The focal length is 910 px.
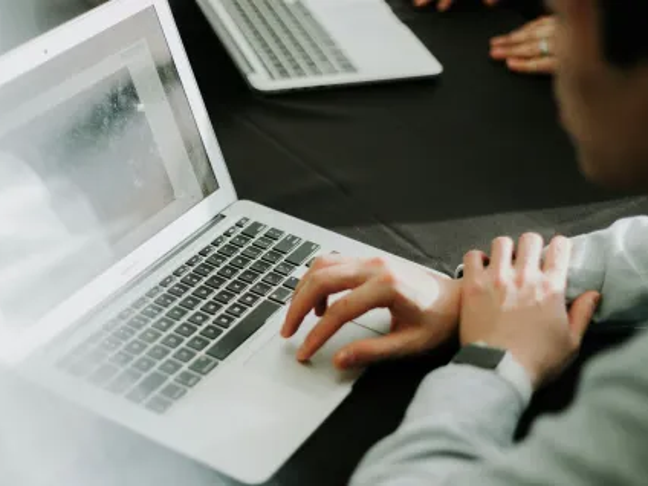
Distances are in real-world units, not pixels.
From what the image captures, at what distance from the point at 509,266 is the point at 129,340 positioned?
0.32 m

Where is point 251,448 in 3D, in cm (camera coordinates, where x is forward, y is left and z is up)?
(64, 5, -14)

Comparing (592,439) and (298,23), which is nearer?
(592,439)

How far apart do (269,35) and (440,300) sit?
19.7 inches

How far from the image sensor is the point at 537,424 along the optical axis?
1.61ft

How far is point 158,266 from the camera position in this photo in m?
0.79

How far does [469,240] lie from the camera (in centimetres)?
86

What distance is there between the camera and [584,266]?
2.60 ft

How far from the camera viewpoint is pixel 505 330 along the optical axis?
708 millimetres

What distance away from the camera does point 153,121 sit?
0.81 m

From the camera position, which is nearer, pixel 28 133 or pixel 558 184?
pixel 28 133

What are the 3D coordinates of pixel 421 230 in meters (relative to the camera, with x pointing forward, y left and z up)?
(0.87, -0.09, 0.01)

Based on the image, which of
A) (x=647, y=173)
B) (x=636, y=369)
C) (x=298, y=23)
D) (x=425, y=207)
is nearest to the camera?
(x=636, y=369)

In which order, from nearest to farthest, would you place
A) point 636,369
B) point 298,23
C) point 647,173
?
point 636,369 → point 647,173 → point 298,23

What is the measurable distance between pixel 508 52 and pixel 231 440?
0.69 metres

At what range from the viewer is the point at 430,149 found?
99cm

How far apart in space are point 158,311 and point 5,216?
14 cm

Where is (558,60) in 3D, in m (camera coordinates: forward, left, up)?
(0.58, -0.15, 0.11)

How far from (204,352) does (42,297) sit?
137 millimetres

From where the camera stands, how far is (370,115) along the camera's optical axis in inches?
40.6

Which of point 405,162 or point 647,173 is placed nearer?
point 647,173

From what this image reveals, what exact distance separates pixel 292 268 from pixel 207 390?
164 mm

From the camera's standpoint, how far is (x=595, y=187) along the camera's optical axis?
935 mm
